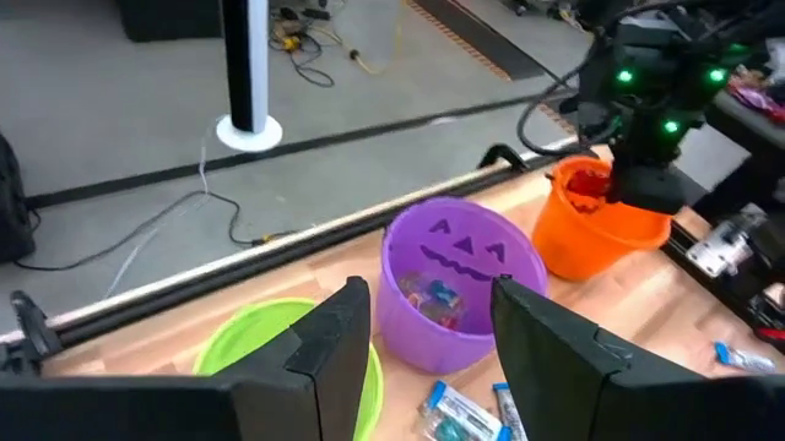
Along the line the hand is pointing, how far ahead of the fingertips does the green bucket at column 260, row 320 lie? approx. 21 centimeters
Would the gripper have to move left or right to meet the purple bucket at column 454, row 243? right
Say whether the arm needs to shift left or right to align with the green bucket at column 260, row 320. left
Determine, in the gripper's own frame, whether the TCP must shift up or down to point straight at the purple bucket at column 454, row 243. down
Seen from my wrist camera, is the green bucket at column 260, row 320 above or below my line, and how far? down 15 centimeters
